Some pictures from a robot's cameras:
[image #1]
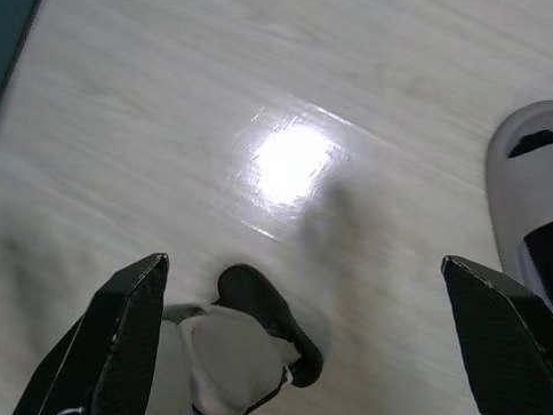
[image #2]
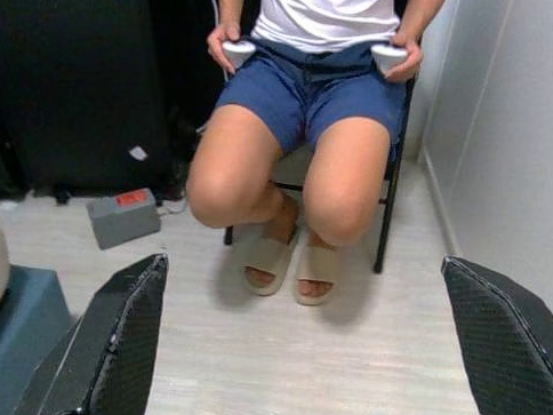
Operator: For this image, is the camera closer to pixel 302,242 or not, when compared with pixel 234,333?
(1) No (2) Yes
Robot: 1
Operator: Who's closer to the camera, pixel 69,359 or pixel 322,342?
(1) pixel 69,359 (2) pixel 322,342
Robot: 1
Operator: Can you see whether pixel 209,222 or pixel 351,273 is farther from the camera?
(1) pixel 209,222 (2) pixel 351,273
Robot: 2
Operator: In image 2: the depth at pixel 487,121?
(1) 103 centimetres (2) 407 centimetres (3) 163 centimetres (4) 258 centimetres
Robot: 1
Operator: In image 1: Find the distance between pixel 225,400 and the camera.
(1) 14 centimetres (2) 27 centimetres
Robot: 2
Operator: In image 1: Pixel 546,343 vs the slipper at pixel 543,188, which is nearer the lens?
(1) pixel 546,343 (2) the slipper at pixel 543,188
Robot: 1
